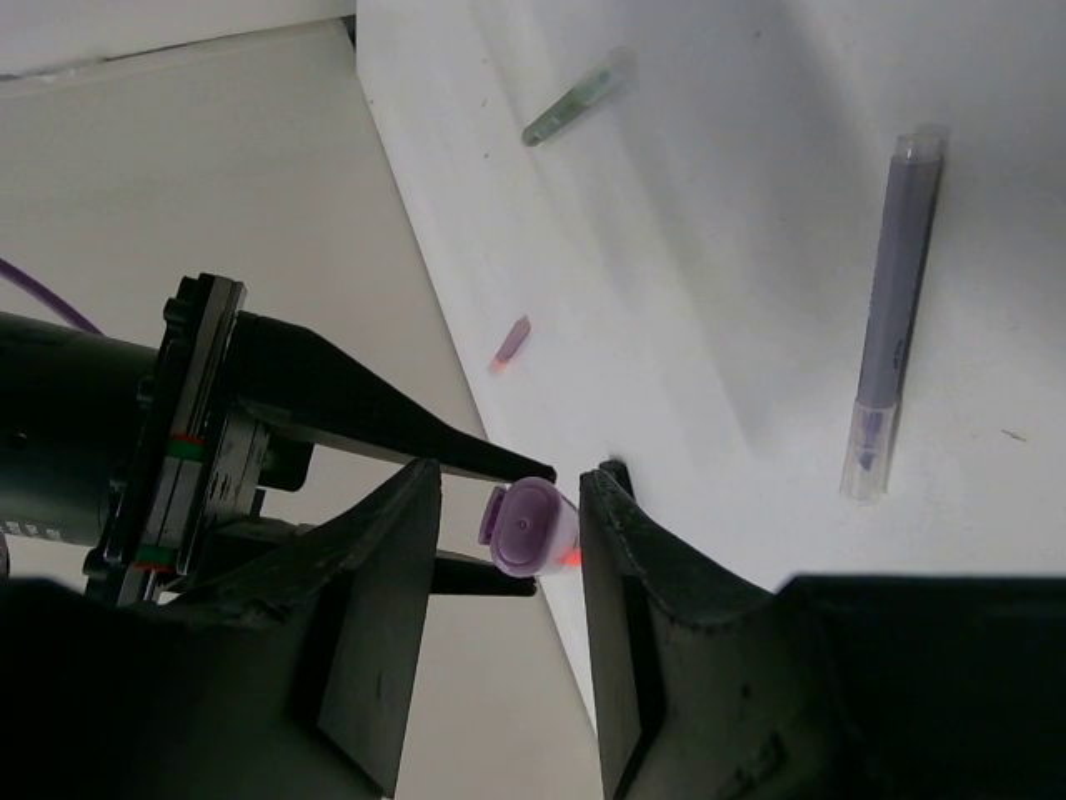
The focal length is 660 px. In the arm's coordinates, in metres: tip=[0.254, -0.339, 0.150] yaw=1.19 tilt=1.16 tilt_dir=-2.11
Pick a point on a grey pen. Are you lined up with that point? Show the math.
Grey pen: pixel (920, 150)
Going straight down, the gripper lands at: (537, 469)
Gap right in the image ≈ -0.022 m (as if seen from straight overhead; perspective puts the point's pixel right of the landing spot)
Gap up in the image ≈ 0.048 m
Image right, in the arm's axes = (cos(yaw), sin(yaw)) = (cos(1.19), sin(1.19)) = (0.372, 0.928)
Image up, in the arm's axes = (-sin(yaw), cos(yaw)) = (-0.928, 0.372)
Move = gap right × image right + gap up × image up = -0.022 × (0.372, 0.928) + 0.048 × (-0.928, 0.372) = (-0.053, -0.003) m
Target = tip + move = (0.254, -0.339) + (-0.053, -0.003) = (0.201, -0.342) m
Length of the move = √((-0.053)² + (-0.003)²) = 0.053 m
Lined up (within 0.02 m)? 0.053 ≥ 0.02, so no
